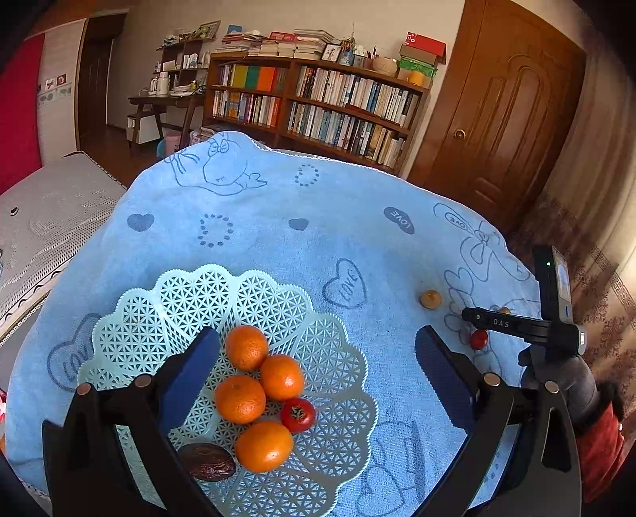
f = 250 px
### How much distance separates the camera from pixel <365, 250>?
Roughly 36.2 centimetres

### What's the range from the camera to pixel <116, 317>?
Roughly 14.4 centimetres

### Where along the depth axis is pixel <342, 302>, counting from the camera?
Roughly 28.0 centimetres

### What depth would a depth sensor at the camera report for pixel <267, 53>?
Roughly 116.2 centimetres

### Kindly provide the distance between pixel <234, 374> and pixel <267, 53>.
Roughly 178.1 centimetres

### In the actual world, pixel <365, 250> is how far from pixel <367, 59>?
Roughly 131.7 centimetres

